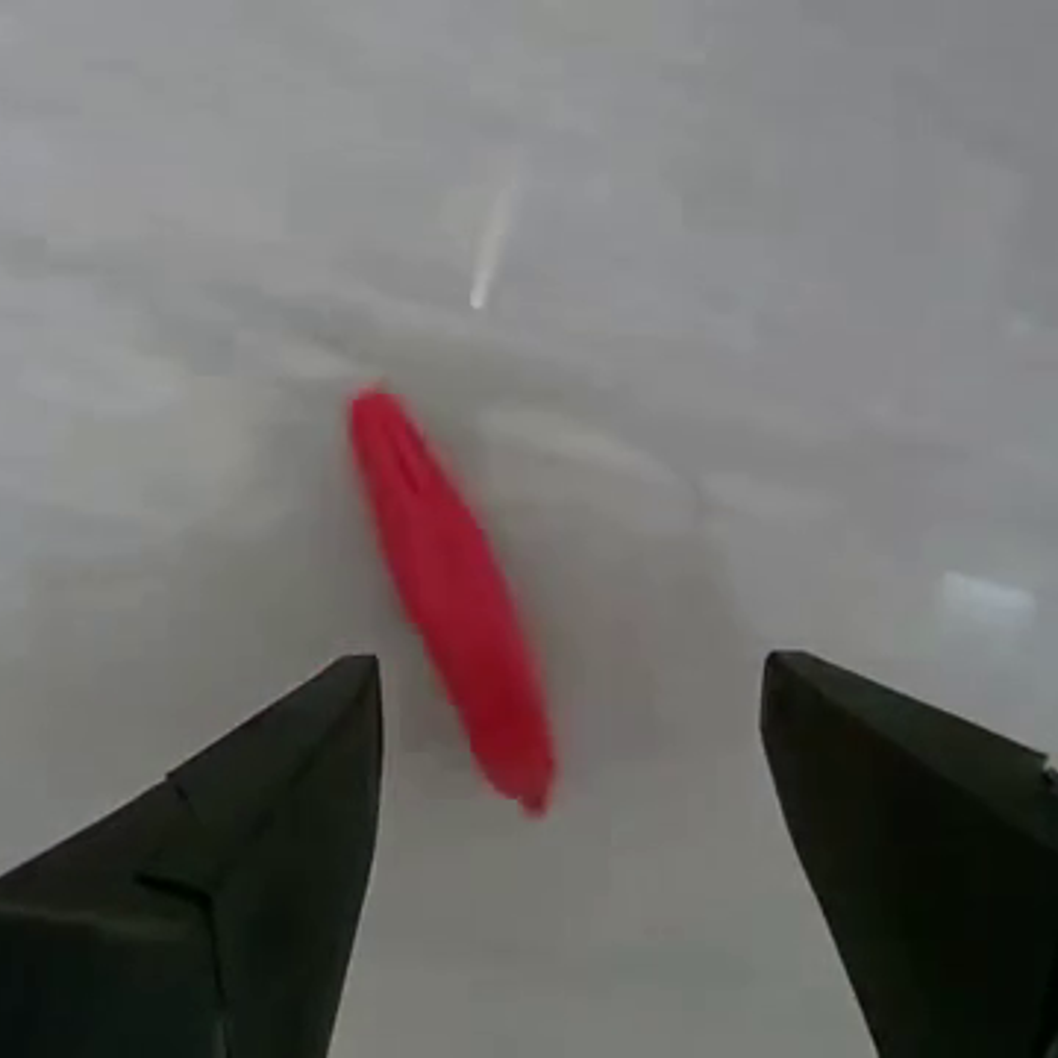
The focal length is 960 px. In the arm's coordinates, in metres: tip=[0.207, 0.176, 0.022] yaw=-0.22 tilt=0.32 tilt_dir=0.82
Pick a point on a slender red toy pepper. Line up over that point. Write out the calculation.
Slender red toy pepper: pixel (448, 601)
Spot straight below the gripper: (529, 671)
Error right in the picture ≈ -0.011 m
Error up in the picture ≈ 0.010 m
Picture right, in the arm's axes = (cos(yaw), sin(yaw)) = (cos(-0.22), sin(-0.22)) = (0.976, -0.218)
Picture up, in the arm's axes = (-sin(yaw), cos(yaw)) = (0.218, 0.976)
Move = error right · picture right + error up · picture up = -0.011 · (0.976, -0.218) + 0.010 · (0.218, 0.976) = (-0.009, 0.012) m
Target = tip + move = (0.207, 0.176) + (-0.009, 0.012) = (0.198, 0.188) m
Length of the move = √((-0.009)² + 0.012²) = 0.015 m
Lined up already (within 0.02 m)? 0.015 < 0.02, so yes
